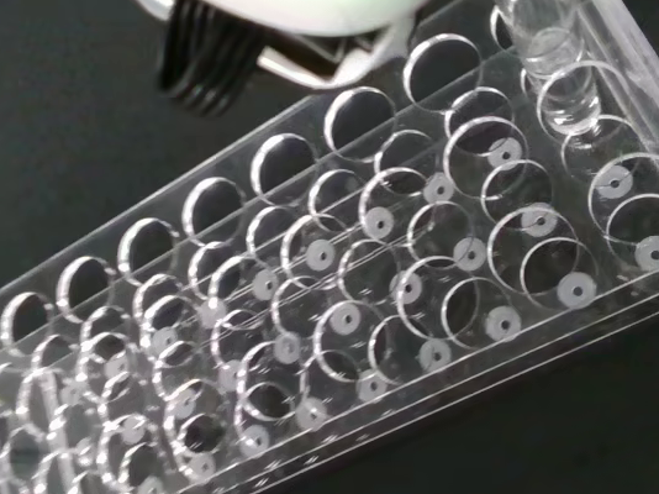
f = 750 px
The photo places the point at (127, 143) at a depth of three hundred fourteen millimetres.
distance from the point at (495, 36) to the point at (551, 147) is roughly forty-three millimetres
The vector from the point at (513, 38) to the point at (417, 45) has a length of thirty-four millimetres.
The distance from the camera to the point at (417, 45) is two hundred sixty-one millimetres.
The point at (127, 143) and the point at (244, 180) are sixty-two millimetres apart.
The distance between the camera and the point at (244, 180) comes out to two hundred eighty-five millimetres.
The point at (296, 358) appears at a camera distance of two hundred sixty-four millimetres.
From where the picture was taken, the point at (513, 38) is about two hundred forty-four millimetres away.
